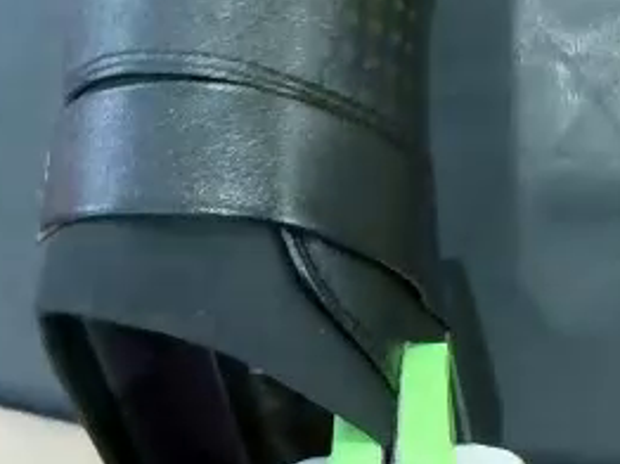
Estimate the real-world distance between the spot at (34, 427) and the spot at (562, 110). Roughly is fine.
31 centimeters

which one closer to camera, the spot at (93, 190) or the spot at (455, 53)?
The spot at (93, 190)

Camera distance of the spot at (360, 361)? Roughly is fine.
12 centimeters

